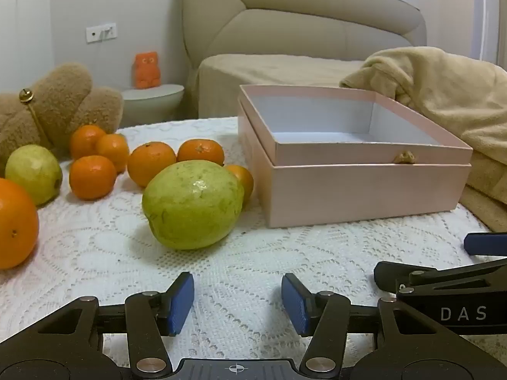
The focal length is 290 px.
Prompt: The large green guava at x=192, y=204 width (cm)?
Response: 6.9

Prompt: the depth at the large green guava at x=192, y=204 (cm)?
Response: 16.8

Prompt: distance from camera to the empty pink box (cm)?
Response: 20.7

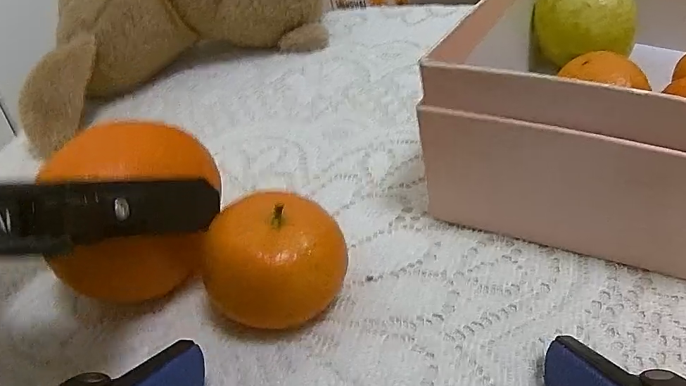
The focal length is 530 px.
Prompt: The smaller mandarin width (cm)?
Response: 5.0

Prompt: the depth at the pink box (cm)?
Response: 16.2

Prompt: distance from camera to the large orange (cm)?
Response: 17.6

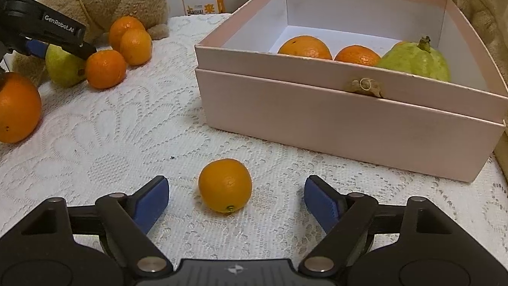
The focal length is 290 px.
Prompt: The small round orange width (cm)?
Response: 2.9

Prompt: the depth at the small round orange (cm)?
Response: 14.8

